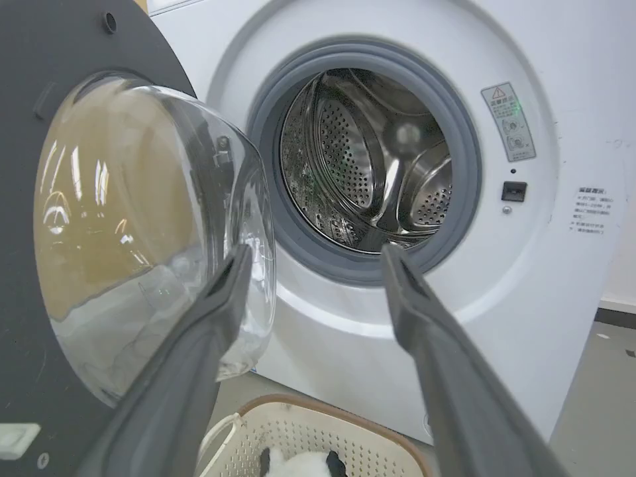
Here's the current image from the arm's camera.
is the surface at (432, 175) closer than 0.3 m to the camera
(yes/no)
no
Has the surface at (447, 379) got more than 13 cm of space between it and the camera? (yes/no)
no
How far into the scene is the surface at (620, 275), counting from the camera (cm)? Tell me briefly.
In camera coordinates, the surface at (620, 275) has a depth of 74.8 cm.
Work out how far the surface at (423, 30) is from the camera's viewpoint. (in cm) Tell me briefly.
The depth of the surface at (423, 30) is 33.6 cm.
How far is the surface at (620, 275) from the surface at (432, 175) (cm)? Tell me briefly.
Going straight from the surface at (620, 275) to the surface at (432, 175) covers 50.3 cm.
